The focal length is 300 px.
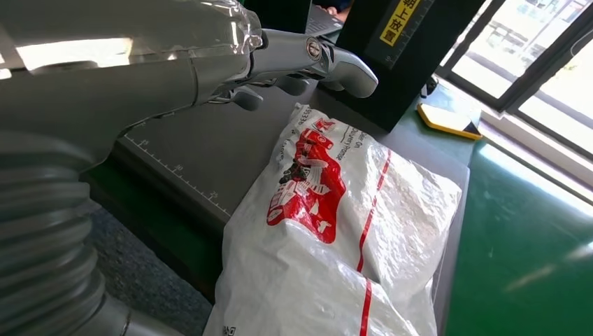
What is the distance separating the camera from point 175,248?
10.77 inches

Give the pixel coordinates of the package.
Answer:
(336, 231)

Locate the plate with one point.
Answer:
[189, 161]
